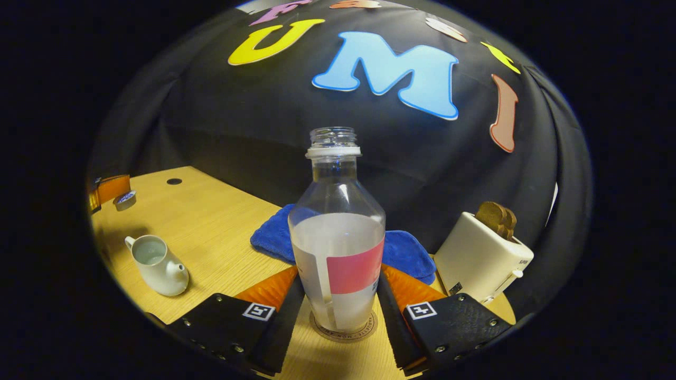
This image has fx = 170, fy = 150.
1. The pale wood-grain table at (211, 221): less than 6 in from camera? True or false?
false
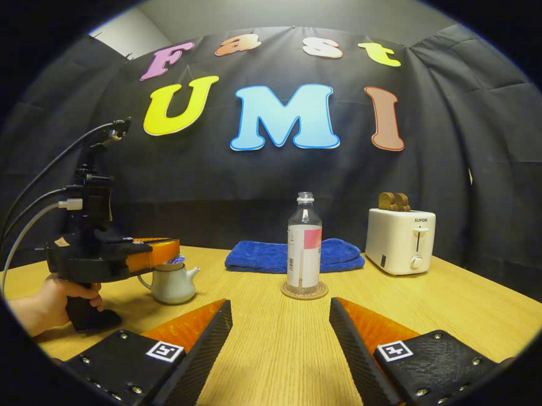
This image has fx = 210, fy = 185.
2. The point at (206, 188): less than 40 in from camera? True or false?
true
